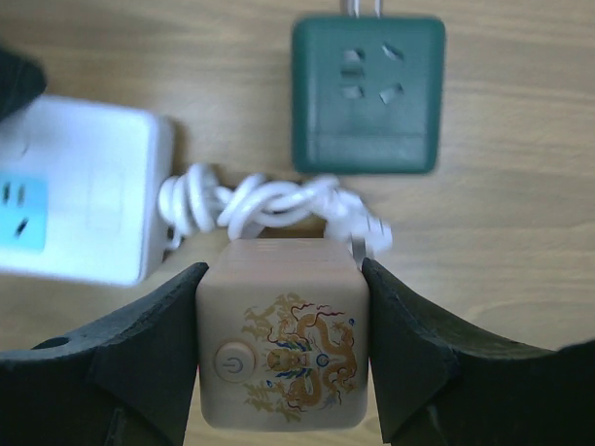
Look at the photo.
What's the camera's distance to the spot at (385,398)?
11.2 centimetres.

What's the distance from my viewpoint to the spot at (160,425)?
9.8 centimetres.

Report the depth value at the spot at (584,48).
19.4 centimetres.

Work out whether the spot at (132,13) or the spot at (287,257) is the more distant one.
The spot at (132,13).

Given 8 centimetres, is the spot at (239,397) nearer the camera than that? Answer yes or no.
No.

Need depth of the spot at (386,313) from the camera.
10.6 centimetres.

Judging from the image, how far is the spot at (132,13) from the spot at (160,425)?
17.8 centimetres.

